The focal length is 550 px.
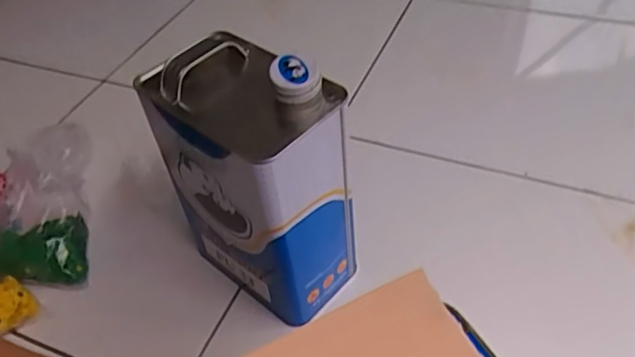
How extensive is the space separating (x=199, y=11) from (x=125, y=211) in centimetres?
47.8

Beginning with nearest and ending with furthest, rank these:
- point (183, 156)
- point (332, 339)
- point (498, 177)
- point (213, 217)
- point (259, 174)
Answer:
point (332, 339) → point (259, 174) → point (183, 156) → point (213, 217) → point (498, 177)

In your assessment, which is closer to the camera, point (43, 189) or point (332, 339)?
point (332, 339)

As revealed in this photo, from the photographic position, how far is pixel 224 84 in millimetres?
482

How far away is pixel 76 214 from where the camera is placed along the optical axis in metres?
0.639

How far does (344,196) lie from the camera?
19.48 inches

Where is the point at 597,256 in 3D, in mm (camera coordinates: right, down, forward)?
(294, 82, 577)

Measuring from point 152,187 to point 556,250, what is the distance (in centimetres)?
46.2

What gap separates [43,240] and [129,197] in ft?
0.338

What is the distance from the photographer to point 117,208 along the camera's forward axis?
25.78 inches

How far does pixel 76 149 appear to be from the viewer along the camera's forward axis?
28.15 inches

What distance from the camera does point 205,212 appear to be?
20.62 inches

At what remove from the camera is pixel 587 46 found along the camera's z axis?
1.548 m

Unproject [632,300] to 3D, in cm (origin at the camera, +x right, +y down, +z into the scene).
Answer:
(31.3, 12.1, 54.4)

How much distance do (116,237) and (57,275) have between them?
3.03 inches

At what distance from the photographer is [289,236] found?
0.507 m

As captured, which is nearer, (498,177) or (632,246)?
(632,246)

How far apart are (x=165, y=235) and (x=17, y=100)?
1.570ft

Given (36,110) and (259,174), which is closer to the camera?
(259,174)

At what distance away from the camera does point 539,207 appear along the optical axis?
0.621 m

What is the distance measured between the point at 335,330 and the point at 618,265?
1.359ft

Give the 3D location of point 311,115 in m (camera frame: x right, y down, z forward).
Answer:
(-0.005, -0.048, 0.424)

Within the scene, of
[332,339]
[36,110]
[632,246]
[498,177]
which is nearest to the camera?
[332,339]
